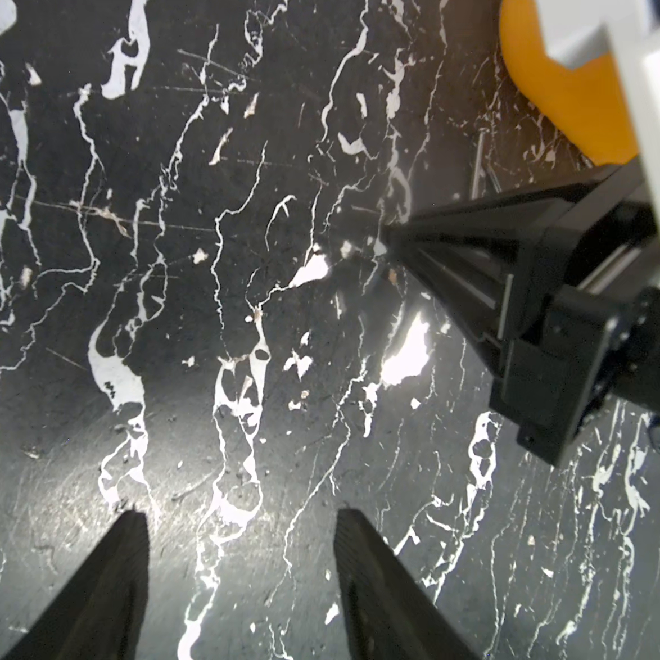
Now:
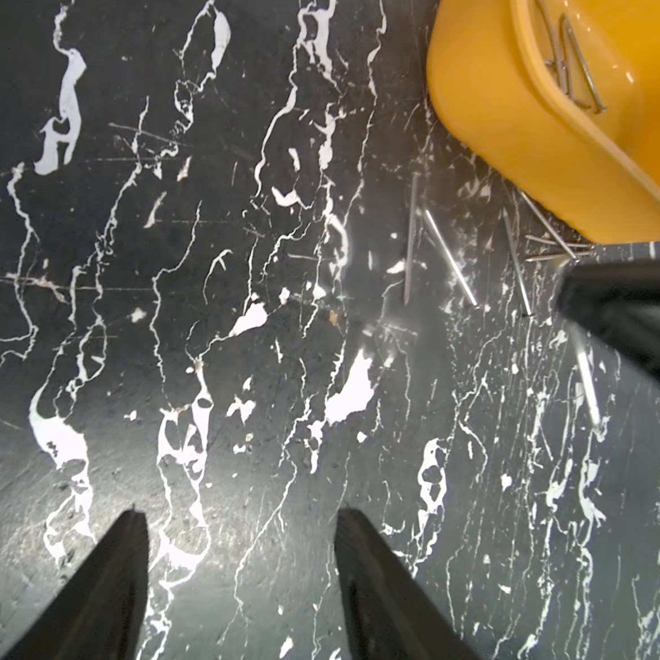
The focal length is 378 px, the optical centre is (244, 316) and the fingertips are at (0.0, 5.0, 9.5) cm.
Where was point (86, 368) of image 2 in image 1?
[146, 308]
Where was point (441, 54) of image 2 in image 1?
[512, 3]
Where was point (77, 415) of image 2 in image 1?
[136, 356]
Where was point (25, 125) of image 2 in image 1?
[93, 44]
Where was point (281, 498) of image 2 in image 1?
[333, 460]
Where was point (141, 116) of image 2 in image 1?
[210, 45]
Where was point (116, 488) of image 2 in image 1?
[171, 435]
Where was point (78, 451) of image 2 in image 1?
[136, 393]
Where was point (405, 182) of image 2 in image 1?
[470, 140]
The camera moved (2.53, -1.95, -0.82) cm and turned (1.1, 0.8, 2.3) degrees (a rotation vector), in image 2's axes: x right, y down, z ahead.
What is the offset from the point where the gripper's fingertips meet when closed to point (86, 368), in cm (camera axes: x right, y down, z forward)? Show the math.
Same point in image 1: (146, 308)
Lens distortion: small
Corrected for the turn = (146, 308) rotated by (-1.1, -0.8, -2.3) degrees = (140, 319)
Parallax in x = 140 - 86 = 54 px
Pixels from centre = 140 - 244 = -104 px
Depth = (focal length × move right - pixels from centre × move ahead) / parallax = (378 × 2.53 - (-104) × (-0.82)) / 54 = (956.34 - 85.28) / 54 = 871.06 / 54 = 16.1 cm
Right of the camera = (x - centre x) × depth / focal length = (86 - 244) × 16.1 / 378 = -6.7 cm
Down from the camera = (y - centre y) × depth / focal length = (368 - 316) × 16.1 / 378 = 2.2 cm
Offset = (right, down, depth) - fingertips = (-6.7, 2.2, 16.1) - (0.0, 5.0, 9.5) = (-6.7, -2.8, 6.6) cm
If I closed now, would that point be between the fingertips? no
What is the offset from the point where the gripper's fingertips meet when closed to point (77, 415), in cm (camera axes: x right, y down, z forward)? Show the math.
Same point in image 1: (136, 356)
Lens distortion: small
Corrected for the turn = (136, 356) rotated by (-1.1, -0.8, -2.3) degrees = (132, 368)
Parallax in x = 132 - 77 = 55 px
Pixels from centre = 132 - 244 = -112 px
Depth = (focal length × move right - pixels from centre × move ahead) / parallax = (378 × 2.53 - (-112) × (-0.82)) / 55 = (956.34 - 91.84) / 55 = 864.5 / 55 = 15.7 cm
Right of the camera ≈ -6.9 cm
Down from the camera ≈ 3.9 cm
Offset = (right, down, depth) - fingertips = (-6.9, 3.9, 15.7) - (0.0, 5.0, 9.5) = (-6.9, -1.1, 6.2) cm
If I closed now, would that point be between the fingertips? no
